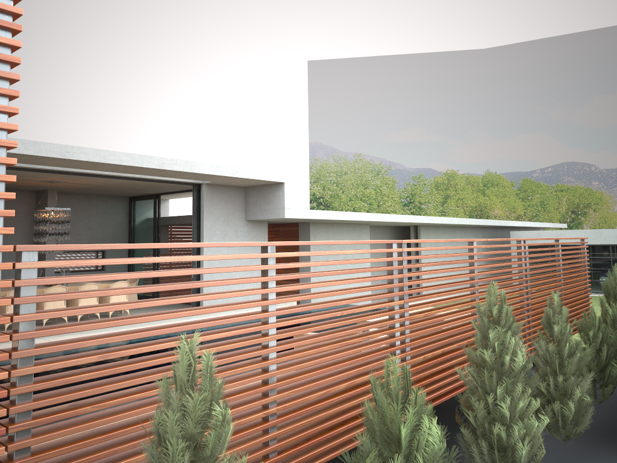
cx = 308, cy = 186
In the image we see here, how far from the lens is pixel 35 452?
2.65 meters

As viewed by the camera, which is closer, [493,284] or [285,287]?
[285,287]

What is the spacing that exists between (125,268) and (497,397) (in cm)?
1434

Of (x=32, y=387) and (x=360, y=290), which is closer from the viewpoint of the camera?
(x=32, y=387)

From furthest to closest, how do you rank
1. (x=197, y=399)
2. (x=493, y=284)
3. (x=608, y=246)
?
(x=608, y=246)
(x=493, y=284)
(x=197, y=399)

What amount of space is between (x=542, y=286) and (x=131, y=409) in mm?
7348

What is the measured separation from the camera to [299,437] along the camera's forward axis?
13.2 ft

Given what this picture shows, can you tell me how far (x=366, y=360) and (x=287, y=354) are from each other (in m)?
1.22

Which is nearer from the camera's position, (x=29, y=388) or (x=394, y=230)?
(x=29, y=388)

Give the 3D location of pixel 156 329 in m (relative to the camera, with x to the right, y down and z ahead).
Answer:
(-0.91, 0.86, 3.19)

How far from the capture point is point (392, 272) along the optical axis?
5.27 m

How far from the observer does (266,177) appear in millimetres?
13293

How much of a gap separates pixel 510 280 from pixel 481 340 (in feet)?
9.24

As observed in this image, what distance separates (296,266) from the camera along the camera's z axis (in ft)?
13.6

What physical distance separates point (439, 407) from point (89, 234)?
11598mm

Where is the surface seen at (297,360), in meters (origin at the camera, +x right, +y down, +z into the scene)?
(-0.08, 1.38, 4.22)

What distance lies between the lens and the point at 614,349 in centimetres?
763

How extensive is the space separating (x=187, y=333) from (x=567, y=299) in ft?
23.3

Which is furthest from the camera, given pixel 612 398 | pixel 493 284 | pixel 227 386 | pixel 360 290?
pixel 612 398

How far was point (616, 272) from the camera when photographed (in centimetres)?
921

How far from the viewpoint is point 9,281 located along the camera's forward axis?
258 cm

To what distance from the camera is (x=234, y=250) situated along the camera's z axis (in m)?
14.3

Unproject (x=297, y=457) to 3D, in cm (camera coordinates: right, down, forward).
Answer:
(-8, 205, 403)
